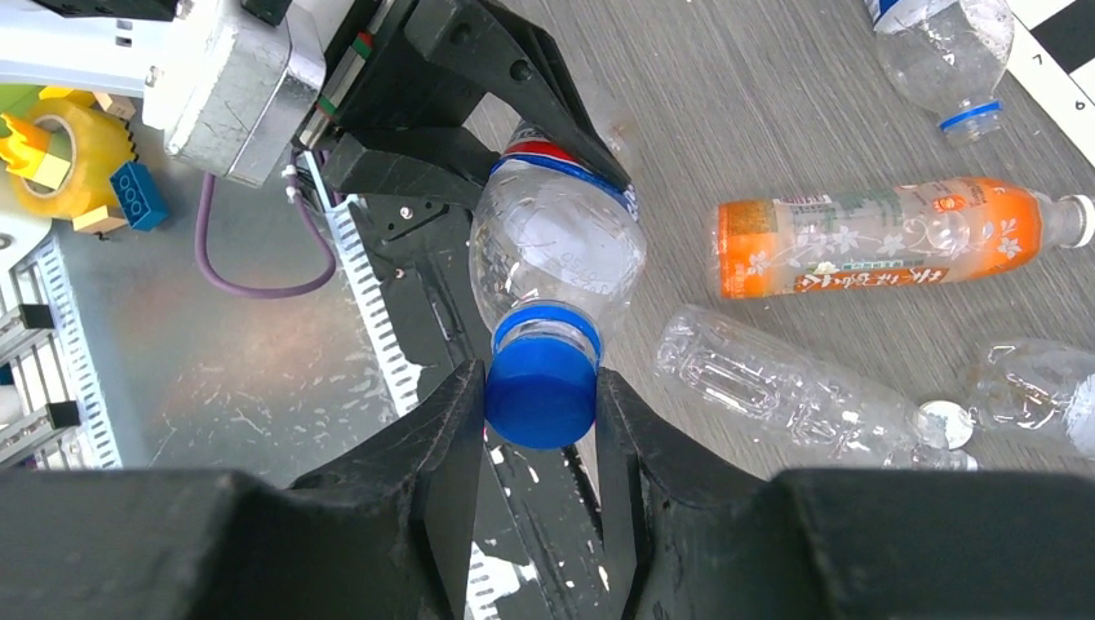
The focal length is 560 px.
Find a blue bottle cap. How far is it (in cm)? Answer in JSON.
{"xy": [541, 380], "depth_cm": 13.9}
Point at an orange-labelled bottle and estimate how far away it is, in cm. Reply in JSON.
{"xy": [960, 229], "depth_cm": 30.9}
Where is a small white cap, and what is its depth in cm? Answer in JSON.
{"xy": [940, 412], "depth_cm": 35.6}
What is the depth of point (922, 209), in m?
0.316
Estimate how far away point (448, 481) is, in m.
0.096
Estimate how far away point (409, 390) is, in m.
0.481
